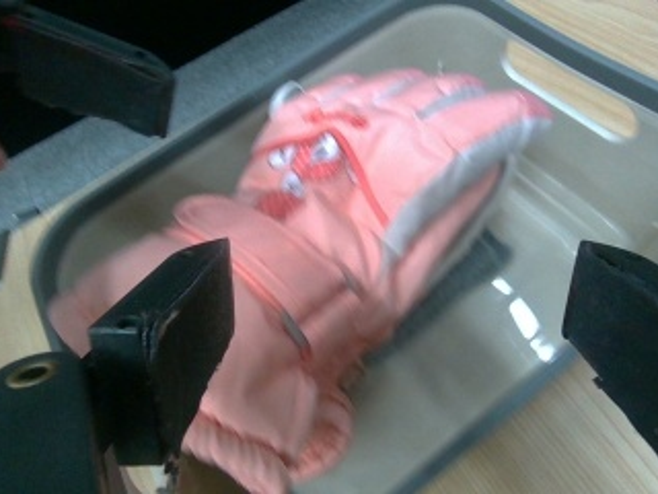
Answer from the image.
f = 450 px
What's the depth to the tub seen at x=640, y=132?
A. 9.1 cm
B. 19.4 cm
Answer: B
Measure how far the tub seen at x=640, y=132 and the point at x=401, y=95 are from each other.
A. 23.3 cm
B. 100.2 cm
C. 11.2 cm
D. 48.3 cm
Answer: C
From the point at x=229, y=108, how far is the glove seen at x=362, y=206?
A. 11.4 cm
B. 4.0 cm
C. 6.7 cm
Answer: A
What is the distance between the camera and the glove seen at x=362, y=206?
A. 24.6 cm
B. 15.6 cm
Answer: B
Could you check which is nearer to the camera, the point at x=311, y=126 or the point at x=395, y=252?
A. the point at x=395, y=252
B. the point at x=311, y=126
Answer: A
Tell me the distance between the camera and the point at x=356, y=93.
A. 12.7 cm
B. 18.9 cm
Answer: B
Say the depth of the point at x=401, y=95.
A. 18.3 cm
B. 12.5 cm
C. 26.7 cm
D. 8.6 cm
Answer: A
